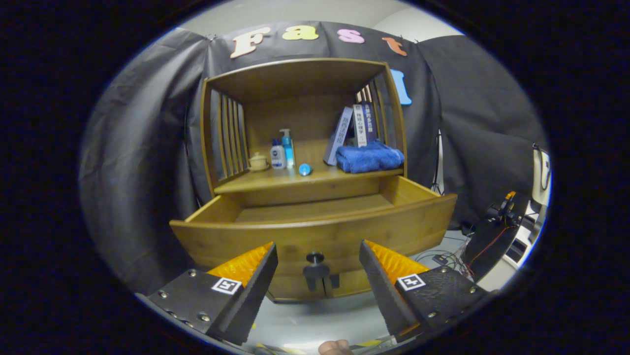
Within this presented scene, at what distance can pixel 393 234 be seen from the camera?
0.226m

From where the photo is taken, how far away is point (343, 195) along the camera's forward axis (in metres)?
0.551

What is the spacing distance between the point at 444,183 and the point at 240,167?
53.09 inches

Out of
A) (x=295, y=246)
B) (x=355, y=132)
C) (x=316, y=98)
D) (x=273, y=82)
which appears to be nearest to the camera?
(x=295, y=246)

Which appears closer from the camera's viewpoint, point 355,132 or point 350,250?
point 350,250

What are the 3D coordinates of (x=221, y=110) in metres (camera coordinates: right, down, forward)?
(-0.330, -0.286, 0.419)

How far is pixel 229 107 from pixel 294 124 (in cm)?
31.2

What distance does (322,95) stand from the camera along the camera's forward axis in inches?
25.80

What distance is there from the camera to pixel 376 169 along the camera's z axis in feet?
1.330

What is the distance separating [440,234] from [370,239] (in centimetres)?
17.7

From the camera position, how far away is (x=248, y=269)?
0.298 feet

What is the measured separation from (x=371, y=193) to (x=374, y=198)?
0.045m

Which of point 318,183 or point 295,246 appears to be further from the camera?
point 318,183

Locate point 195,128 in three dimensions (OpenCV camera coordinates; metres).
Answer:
(-0.641, -0.328, 0.600)

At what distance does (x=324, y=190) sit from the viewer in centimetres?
53.7

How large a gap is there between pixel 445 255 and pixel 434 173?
73.7 centimetres

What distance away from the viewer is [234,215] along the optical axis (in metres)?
0.442

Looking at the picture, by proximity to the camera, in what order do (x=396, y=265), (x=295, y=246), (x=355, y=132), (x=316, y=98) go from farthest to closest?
(x=316, y=98), (x=355, y=132), (x=295, y=246), (x=396, y=265)

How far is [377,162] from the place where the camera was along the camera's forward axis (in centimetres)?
39.3

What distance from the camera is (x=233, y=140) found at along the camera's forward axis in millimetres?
527

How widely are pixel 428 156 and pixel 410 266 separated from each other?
113.0 cm

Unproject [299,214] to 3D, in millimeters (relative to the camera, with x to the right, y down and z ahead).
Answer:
(-55, 100, 461)

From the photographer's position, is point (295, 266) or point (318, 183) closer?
point (295, 266)
